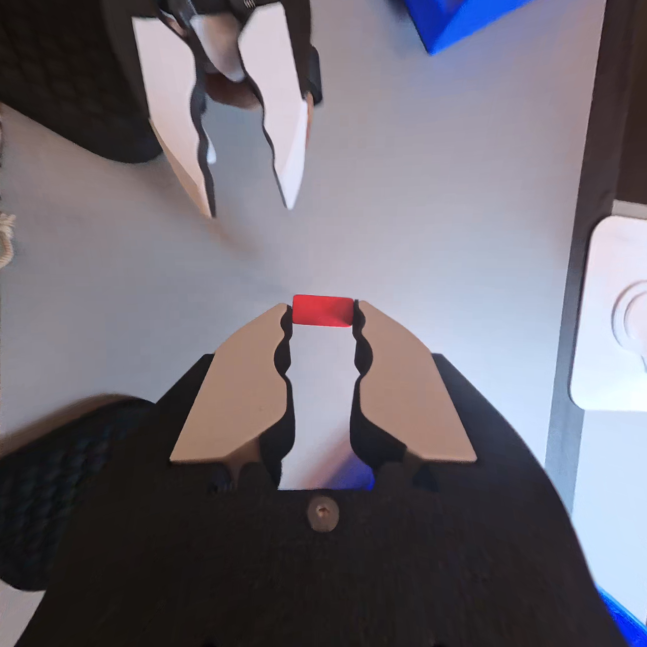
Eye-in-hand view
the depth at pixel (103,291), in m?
0.244 metres.
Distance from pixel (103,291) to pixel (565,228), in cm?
48.2 centimetres.
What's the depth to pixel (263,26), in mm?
138 millimetres.
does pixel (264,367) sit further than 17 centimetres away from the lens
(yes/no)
No.
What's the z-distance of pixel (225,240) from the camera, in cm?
25.6 centimetres.
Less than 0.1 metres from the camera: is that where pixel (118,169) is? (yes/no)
No.
